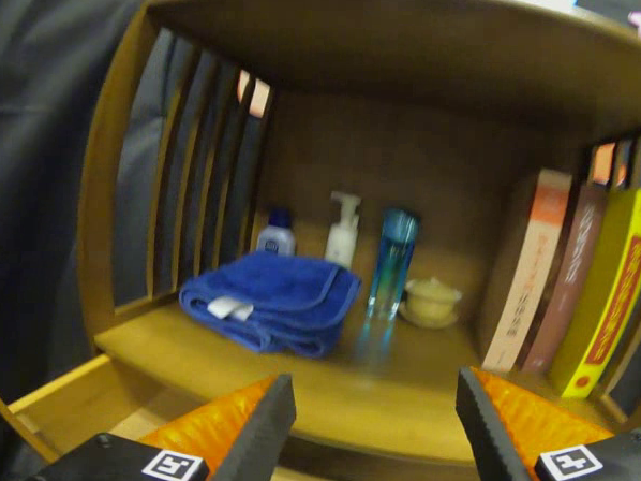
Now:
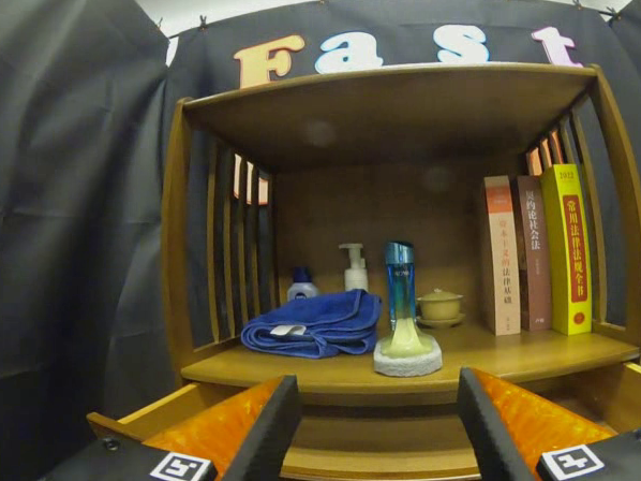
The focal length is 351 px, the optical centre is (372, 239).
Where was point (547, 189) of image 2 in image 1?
[612, 211]
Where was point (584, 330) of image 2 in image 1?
[581, 395]
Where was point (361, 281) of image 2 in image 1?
[347, 246]
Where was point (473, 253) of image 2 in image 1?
[491, 248]
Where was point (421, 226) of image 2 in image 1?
[440, 197]
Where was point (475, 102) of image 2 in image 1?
[570, 68]
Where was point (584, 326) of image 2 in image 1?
[583, 391]
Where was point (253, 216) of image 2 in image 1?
[233, 138]
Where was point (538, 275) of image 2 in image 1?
[559, 312]
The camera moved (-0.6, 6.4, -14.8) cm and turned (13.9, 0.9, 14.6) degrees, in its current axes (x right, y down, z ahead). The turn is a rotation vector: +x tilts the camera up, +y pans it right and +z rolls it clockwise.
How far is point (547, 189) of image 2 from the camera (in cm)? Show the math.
Same point in image 1: (612, 211)
Lens distortion: too large to triangulate
Depth ≈ 49.2 cm
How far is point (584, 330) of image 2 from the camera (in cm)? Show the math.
Same point in image 1: (581, 395)
Lens distortion: too large to triangulate
Depth ≈ 42.2 cm
